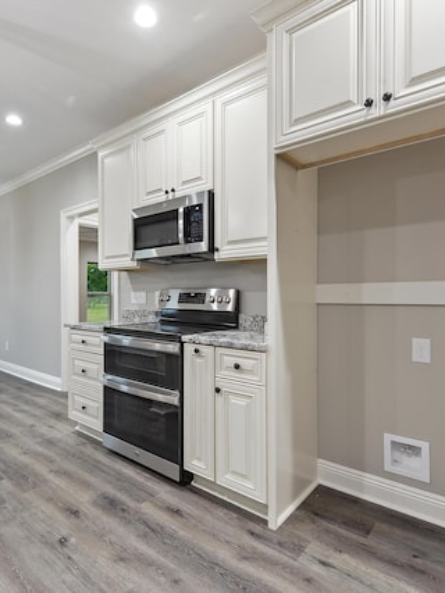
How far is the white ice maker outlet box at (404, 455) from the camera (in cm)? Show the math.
Endpoints: (384, 433), (429, 483)
Physical size ≈ 36.0 cm
Apparent size = √((429 - 384)² + (483 - 433)²) = 67 px
Focal length ≈ 380 px
Depth = focal length × physical size / apparent size = 380 × 36.0 / 67 = 204.2 cm
